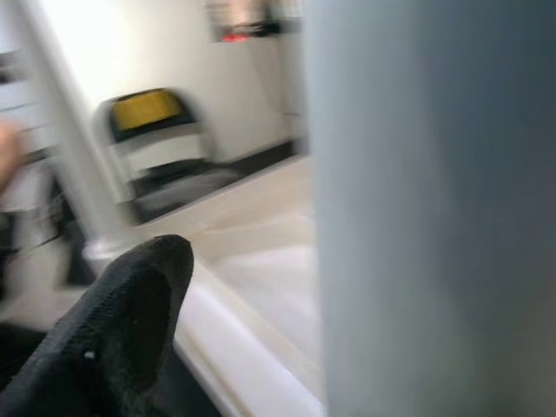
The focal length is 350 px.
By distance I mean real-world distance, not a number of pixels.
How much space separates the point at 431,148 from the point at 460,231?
0.056 ft

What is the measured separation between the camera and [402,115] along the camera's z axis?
0.219ft

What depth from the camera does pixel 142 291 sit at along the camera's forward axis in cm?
7.1

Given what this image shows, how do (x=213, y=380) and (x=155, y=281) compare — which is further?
(x=213, y=380)

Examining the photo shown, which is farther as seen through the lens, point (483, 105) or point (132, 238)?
point (132, 238)

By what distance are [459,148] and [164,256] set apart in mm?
67

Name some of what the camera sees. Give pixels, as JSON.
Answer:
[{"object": "yellow-and-dark chair", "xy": [156, 138]}]

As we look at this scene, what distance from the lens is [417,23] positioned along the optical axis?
8.6 centimetres

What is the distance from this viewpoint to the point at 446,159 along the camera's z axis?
0.214 ft

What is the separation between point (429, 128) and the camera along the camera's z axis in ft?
0.214

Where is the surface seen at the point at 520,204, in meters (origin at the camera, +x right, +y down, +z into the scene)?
(0.043, 0.000, 0.062)

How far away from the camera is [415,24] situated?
86 millimetres

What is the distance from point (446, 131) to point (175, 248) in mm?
68

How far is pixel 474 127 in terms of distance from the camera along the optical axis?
2.44 inches

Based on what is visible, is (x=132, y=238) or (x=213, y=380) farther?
(x=132, y=238)

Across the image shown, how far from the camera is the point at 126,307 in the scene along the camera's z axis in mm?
66

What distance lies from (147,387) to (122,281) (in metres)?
0.020

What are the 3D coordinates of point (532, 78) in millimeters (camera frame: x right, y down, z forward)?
(56, -28, 78)
